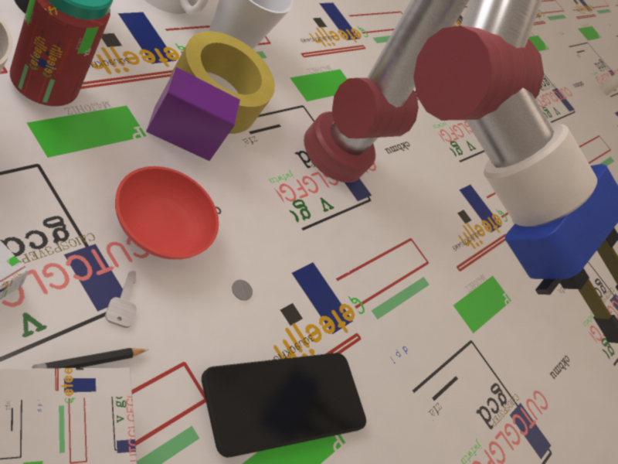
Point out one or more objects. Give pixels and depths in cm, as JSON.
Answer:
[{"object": "block", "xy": [193, 114], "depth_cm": 63.9}, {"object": "key", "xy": [123, 305], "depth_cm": 54.2}, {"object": "pencil", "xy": [93, 359], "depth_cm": 49.9}, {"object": "phone", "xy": [280, 402], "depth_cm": 56.9}]

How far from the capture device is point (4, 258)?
1.587 ft

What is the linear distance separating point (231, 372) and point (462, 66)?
0.318 m

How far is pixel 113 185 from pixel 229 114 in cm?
13.7

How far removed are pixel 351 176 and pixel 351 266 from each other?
122 mm

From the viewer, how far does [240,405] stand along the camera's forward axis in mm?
546

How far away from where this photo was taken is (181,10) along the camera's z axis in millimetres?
791

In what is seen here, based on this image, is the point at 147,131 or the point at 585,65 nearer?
the point at 147,131

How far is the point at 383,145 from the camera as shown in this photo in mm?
882

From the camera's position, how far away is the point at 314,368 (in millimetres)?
608

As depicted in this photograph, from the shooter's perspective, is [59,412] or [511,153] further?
[511,153]

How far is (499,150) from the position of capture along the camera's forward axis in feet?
1.628

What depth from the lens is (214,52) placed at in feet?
2.427

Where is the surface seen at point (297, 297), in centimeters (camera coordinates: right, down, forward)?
(-1.2, 6.7, 65.4)

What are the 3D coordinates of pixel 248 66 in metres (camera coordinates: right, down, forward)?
(-0.072, -0.196, 0.750)

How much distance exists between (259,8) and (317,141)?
0.168 m

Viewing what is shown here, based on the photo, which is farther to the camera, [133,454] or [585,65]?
[585,65]

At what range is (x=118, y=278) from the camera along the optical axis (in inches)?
21.92
